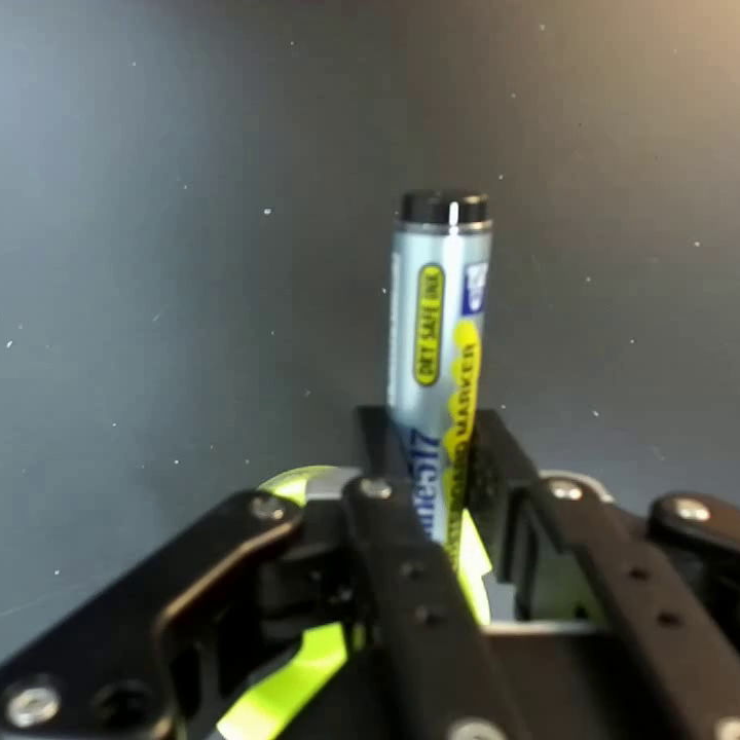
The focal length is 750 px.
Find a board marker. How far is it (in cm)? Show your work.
Location: (440, 348)
Edges: (387, 367), (479, 375)
Apparent span = sqrt((479 - 387)**2 + (375 - 367)**2) = 92 px
True span ~ 2.0 cm
Distance = focal length * true span / apparent span = 750 * 2.0 / 92 = 16.3 cm
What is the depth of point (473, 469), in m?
0.164
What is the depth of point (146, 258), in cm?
31.4
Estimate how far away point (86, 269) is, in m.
0.313
